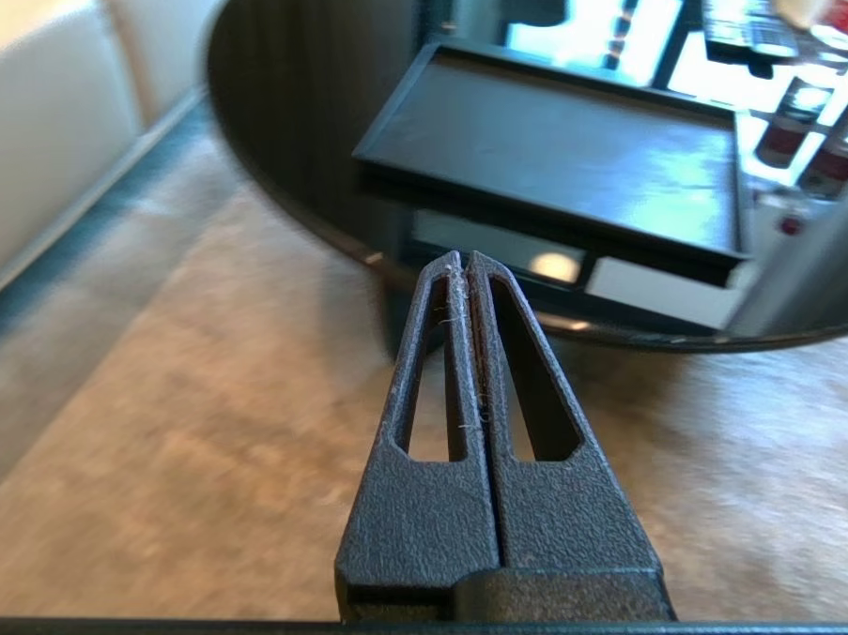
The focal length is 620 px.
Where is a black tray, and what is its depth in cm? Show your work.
Position in the image: (513, 143)
Edges: (384, 108), (749, 203)
Span in pixels = sqrt((749 - 384)**2 + (203 - 108)**2) = 377 px
Actual span ~ 36.6 cm
Distance from the camera = focal length * actual span / span in pixels = 620 * 36.6 / 377 = 60.2 cm
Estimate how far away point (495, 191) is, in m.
0.554
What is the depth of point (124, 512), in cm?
80.2
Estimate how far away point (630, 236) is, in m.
0.535
